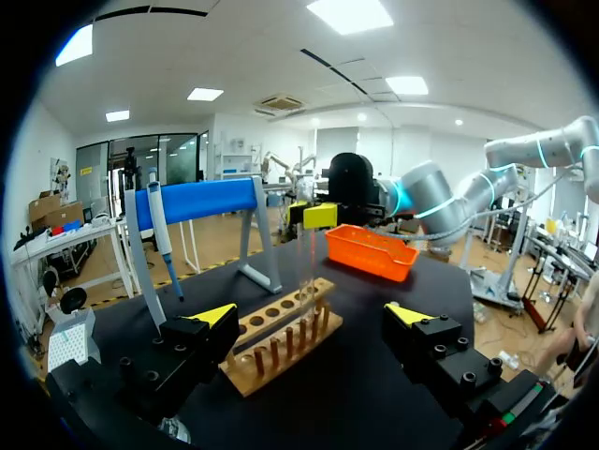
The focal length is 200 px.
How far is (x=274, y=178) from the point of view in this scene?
522.0 cm

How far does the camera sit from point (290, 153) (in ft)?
18.827

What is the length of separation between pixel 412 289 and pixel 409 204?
0.245 m

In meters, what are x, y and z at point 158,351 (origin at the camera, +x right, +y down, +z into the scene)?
(-0.060, 0.046, 0.052)

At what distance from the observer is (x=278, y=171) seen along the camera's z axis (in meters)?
5.233

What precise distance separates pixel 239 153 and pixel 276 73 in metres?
2.471

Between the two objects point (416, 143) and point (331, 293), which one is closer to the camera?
point (331, 293)

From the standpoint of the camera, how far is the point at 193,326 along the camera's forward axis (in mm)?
68

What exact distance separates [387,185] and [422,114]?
429.8 cm

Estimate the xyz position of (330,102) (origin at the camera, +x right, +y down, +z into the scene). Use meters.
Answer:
(0.454, -2.858, 3.601)

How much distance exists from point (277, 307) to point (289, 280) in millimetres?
233

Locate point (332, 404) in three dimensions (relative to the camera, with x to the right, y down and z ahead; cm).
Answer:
(3.2, 23.7, 20.3)

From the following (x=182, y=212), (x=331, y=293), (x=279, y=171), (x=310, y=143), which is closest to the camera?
(x=182, y=212)

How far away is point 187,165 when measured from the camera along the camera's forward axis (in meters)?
4.762

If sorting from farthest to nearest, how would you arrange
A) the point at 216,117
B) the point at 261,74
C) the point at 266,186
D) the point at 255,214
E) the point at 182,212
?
1. the point at 216,117
2. the point at 266,186
3. the point at 261,74
4. the point at 255,214
5. the point at 182,212

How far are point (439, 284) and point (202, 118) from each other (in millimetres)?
5841

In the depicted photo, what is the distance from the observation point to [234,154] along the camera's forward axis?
4.246 m

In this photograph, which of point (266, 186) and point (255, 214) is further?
point (266, 186)

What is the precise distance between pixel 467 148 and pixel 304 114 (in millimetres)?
4154

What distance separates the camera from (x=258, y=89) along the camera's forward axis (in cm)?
284.7

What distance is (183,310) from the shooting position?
356 mm

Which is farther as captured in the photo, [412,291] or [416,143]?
[416,143]

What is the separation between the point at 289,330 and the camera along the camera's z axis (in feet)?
0.861
